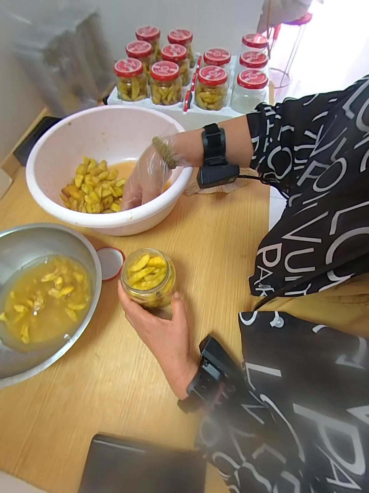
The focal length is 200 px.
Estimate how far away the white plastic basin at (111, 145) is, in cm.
41.8
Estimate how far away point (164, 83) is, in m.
0.471
